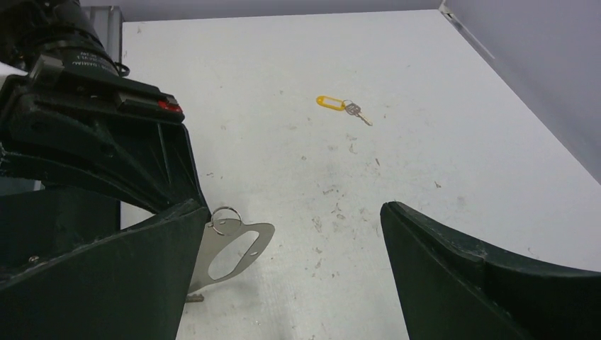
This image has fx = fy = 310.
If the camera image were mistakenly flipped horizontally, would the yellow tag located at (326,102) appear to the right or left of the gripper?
Left.

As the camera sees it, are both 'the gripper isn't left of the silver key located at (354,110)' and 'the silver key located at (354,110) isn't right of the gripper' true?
No.

